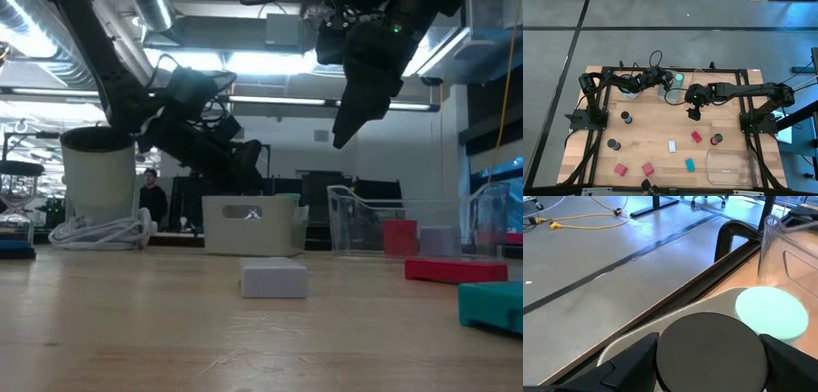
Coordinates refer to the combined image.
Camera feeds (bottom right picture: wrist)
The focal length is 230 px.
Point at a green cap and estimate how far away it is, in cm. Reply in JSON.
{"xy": [771, 312], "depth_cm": 13.7}
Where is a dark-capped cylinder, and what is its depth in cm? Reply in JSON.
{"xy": [710, 361], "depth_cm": 8.8}
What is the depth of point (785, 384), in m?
0.08
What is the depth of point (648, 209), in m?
2.64
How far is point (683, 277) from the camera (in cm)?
173.1
